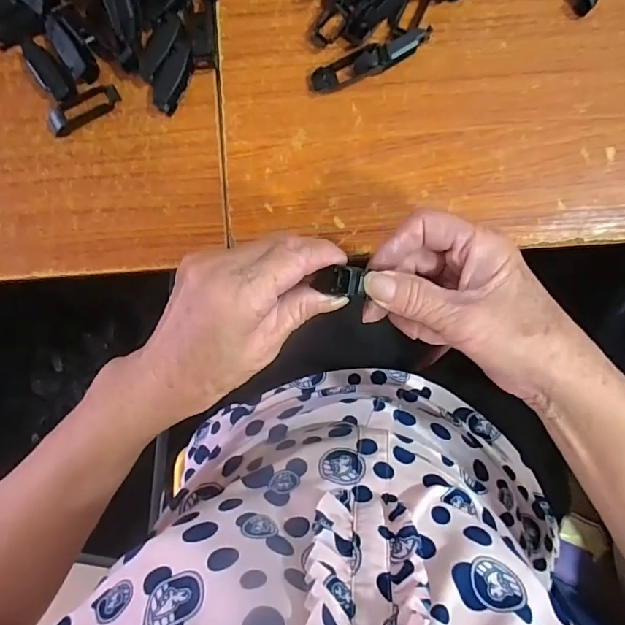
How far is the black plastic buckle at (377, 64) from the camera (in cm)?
32.9
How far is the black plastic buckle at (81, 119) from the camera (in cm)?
35.0
